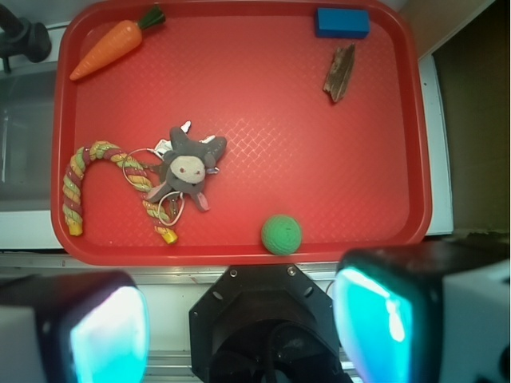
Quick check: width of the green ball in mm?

Around 40 millimeters.

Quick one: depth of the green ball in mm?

Around 256 millimeters.

